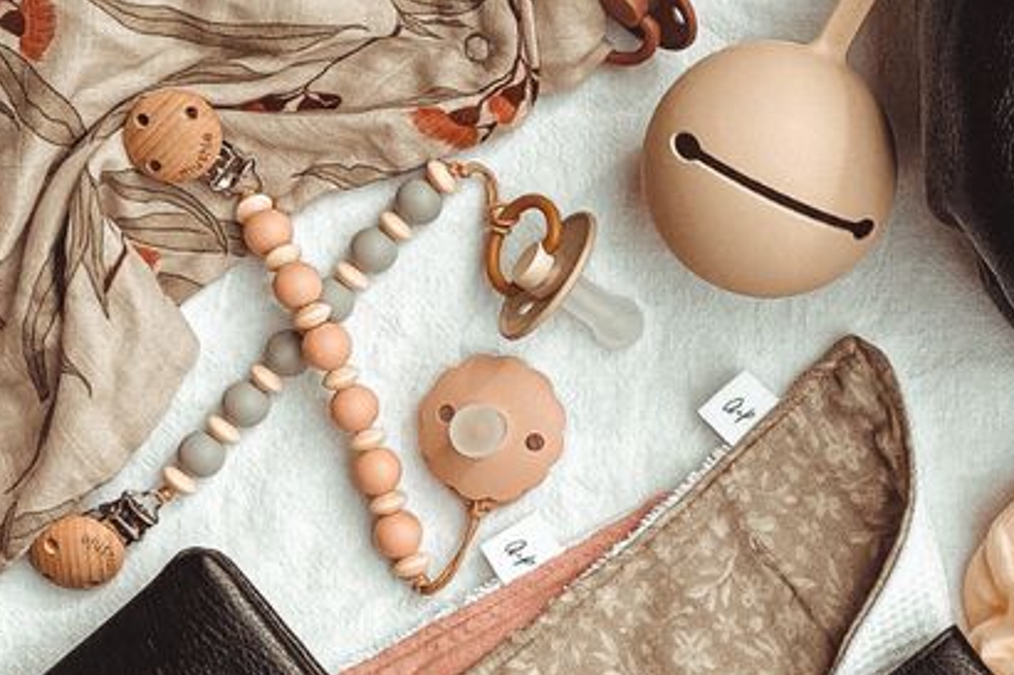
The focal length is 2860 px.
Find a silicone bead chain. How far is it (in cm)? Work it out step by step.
Location: (243, 399)
Edge pixels: (58, 584), (468, 164)
Apparent size = √((468 − 58)² + (584 − 164)²) = 587 px
Real size ≈ 16.6 cm
Depth = focal length × real size ÷ apparent size = 2860 × 16.6 ÷ 587 = 80.9 cm
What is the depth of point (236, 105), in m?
0.804
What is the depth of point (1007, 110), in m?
0.729
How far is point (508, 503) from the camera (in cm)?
81.5
